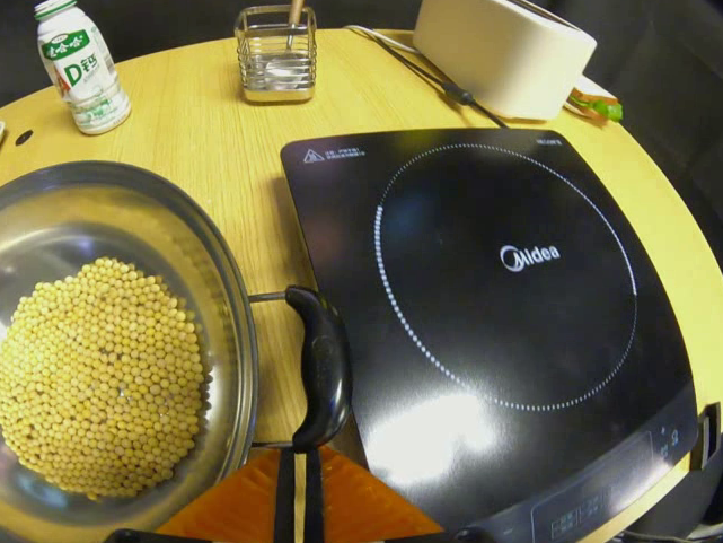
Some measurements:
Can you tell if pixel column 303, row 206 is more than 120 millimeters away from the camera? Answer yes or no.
yes
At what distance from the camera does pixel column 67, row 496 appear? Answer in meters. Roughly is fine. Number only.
0.12
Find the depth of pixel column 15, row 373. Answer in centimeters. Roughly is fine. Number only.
15
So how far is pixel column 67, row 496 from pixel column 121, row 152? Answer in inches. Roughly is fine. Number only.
13
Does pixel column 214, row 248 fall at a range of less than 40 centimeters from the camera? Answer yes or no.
yes
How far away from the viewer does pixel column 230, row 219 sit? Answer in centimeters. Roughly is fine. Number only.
25
